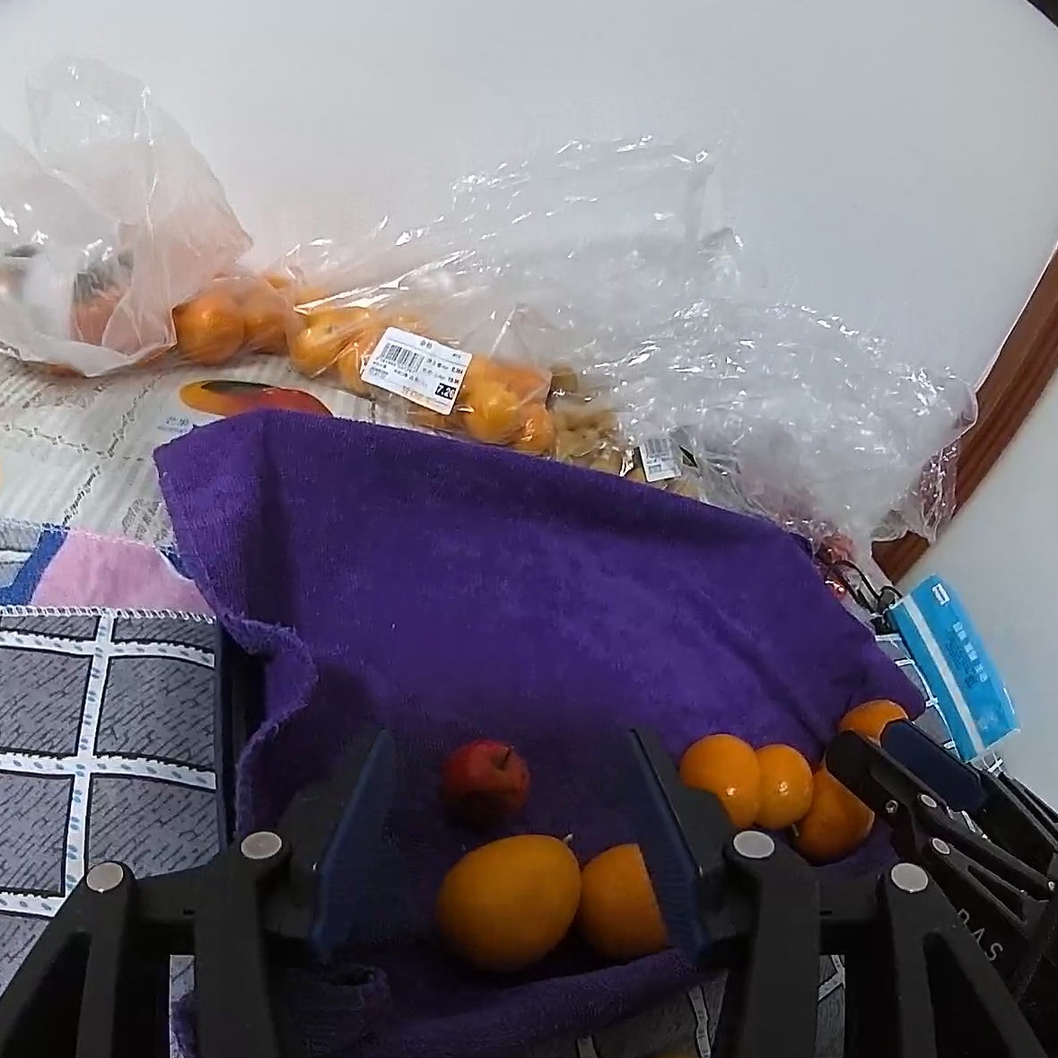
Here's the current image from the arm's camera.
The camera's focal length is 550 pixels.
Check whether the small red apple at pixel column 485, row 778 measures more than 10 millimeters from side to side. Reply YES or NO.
YES
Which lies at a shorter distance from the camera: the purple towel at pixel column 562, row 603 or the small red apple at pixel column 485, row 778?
The small red apple
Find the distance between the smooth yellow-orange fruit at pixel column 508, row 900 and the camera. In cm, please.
11 centimeters
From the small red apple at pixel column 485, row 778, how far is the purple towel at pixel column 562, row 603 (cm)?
11 centimeters
